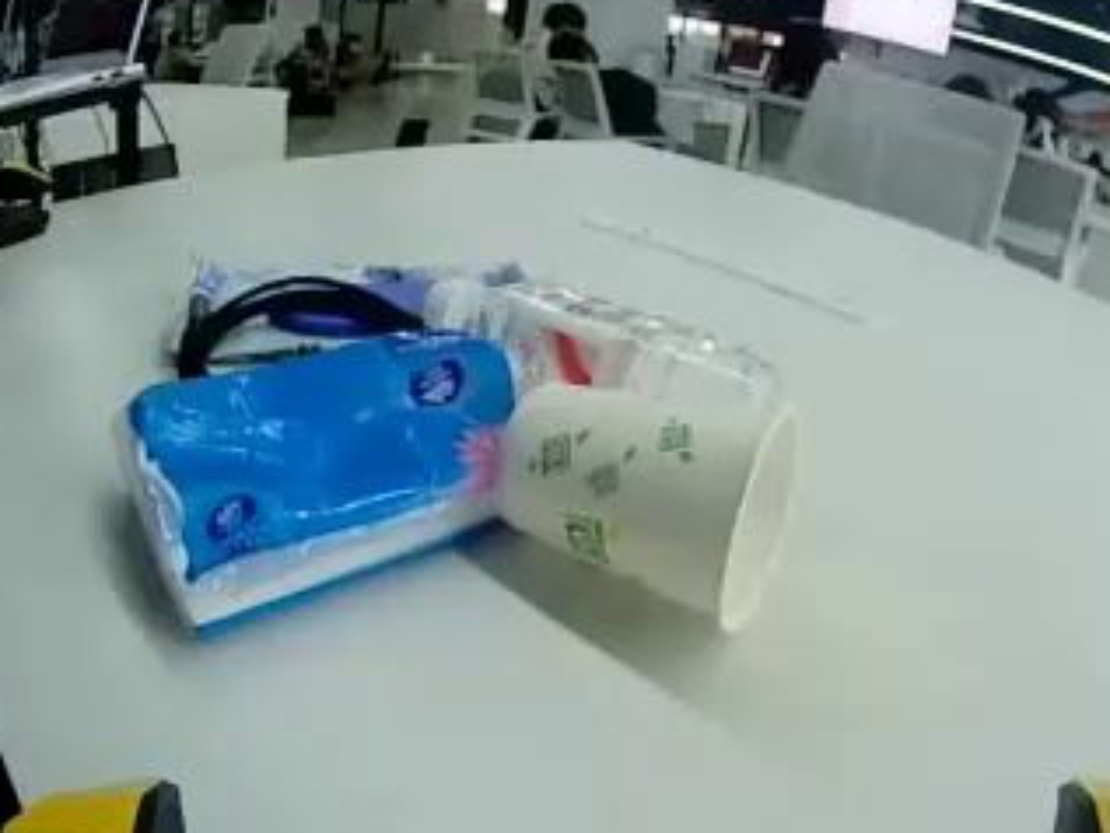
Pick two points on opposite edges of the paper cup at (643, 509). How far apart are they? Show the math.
True span ~ 5.3 cm
Edge pixels: (636, 580), (655, 403)
Apparent span = sqrt((655 - 636)**2 + (580 - 403)**2) = 178 px
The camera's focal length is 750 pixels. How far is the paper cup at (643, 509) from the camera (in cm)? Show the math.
Depth = focal length * true span / apparent span = 750 * 5.3 / 178 = 22.3 cm
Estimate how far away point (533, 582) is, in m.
0.248
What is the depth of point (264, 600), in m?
0.200
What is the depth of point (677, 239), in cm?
67.8
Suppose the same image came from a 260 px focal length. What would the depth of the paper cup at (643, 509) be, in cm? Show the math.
Depth = focal length * true span / apparent span = 260 * 5.3 / 178 = 7.7 cm
